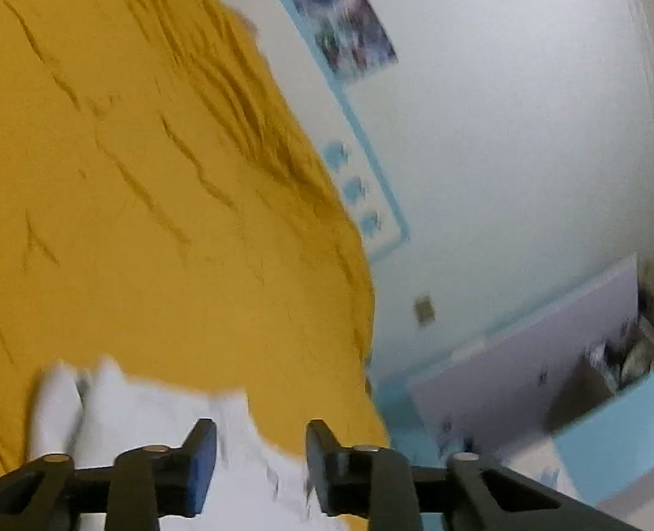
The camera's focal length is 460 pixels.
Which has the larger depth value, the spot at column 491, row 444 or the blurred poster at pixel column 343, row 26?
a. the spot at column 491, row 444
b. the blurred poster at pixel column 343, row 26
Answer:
a. the spot at column 491, row 444
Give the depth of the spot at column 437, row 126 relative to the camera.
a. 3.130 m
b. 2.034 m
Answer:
b. 2.034 m
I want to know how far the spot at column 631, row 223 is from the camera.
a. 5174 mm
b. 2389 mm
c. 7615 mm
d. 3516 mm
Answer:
b. 2389 mm
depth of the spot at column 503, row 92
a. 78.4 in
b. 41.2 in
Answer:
a. 78.4 in
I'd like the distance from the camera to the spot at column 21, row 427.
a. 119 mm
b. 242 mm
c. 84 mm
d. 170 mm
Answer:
d. 170 mm
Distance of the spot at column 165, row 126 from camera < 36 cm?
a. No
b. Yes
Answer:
a. No
